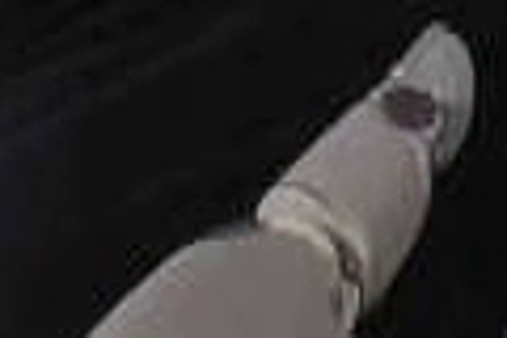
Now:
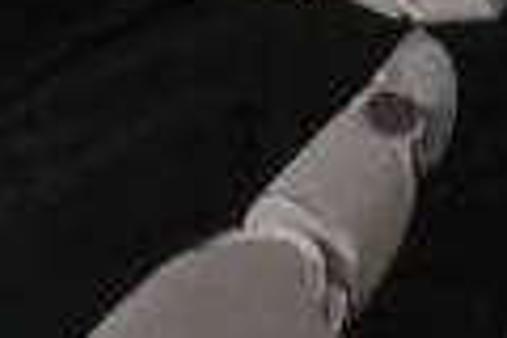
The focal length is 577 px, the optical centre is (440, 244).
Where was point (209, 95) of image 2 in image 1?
[270, 11]
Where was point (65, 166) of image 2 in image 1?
[127, 81]
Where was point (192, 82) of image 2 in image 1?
[253, 0]
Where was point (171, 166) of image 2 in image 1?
[231, 79]
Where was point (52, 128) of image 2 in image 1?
[114, 46]
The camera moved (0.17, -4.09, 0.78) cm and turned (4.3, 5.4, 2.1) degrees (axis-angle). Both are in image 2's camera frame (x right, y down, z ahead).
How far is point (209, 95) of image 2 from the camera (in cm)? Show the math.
In image 1: (270, 11)
Lens distortion: too large to triangulate
Depth ≈ 108.9 cm
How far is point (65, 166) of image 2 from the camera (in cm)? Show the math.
In image 1: (127, 81)
Lens distortion: too large to triangulate
Depth ≈ 106.5 cm
